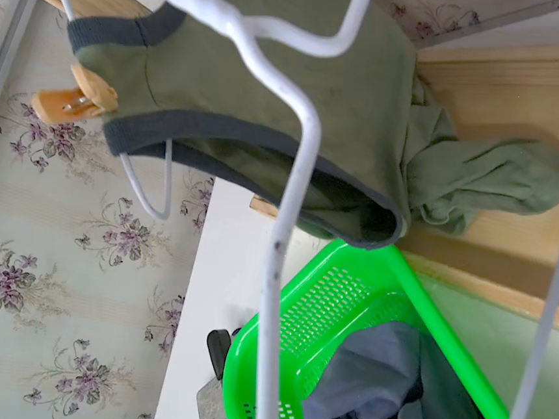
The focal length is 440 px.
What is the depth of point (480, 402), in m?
0.324
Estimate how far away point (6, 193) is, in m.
0.648
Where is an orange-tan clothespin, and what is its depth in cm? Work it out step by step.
Position in the image: (80, 102)
Opposite edges: (48, 124), (103, 79)
Size in the image = √((103 − 48)² + (124 − 79)²) = 71 px
True size ≈ 3.4 cm
Depth = focal length × true size / size in the image = 440 × 3.4 / 71 = 21.1 cm
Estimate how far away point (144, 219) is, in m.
0.799
